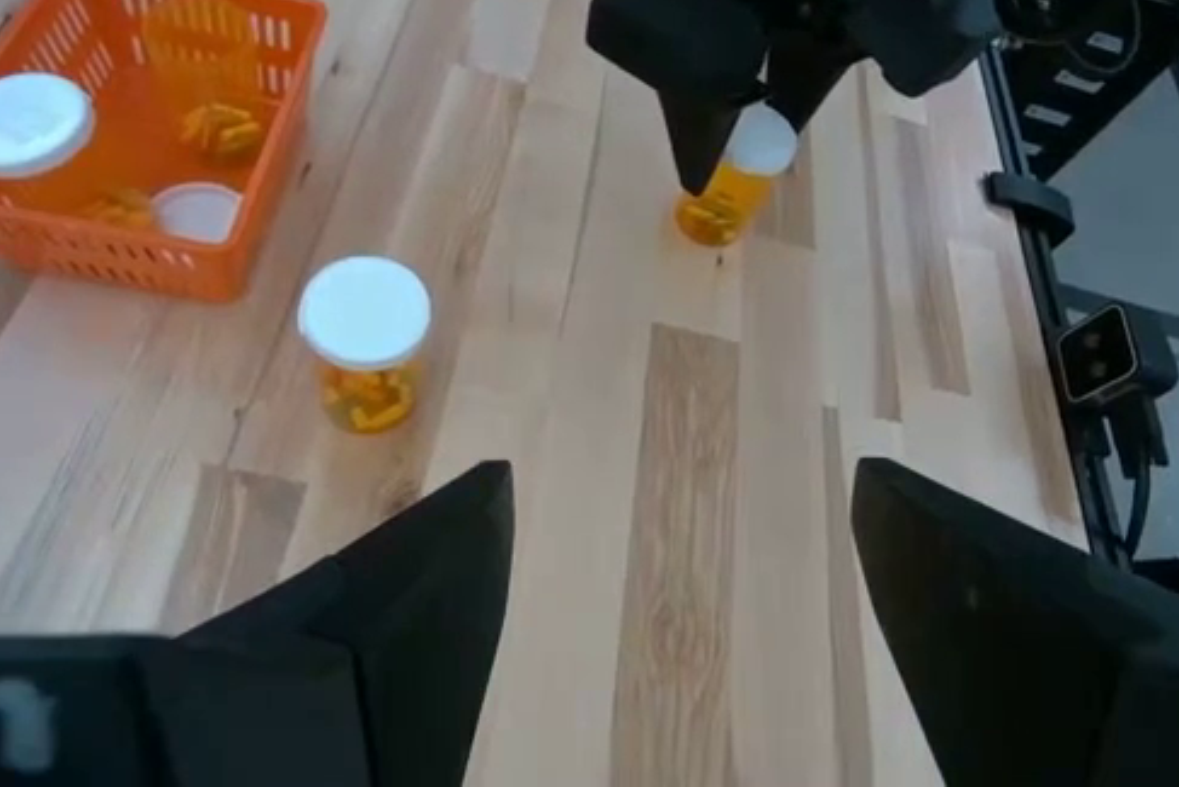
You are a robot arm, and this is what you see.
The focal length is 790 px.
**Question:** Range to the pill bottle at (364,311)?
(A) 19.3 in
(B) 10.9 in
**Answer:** (B) 10.9 in

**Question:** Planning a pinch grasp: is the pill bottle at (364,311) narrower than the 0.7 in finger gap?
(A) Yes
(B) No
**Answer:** (B) No

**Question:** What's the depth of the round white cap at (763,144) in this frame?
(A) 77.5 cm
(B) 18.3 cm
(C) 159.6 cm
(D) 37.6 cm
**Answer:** (D) 37.6 cm

